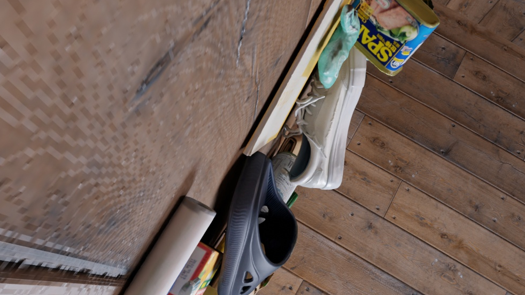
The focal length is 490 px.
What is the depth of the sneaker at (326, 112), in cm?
69.3
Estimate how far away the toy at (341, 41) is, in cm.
55.2
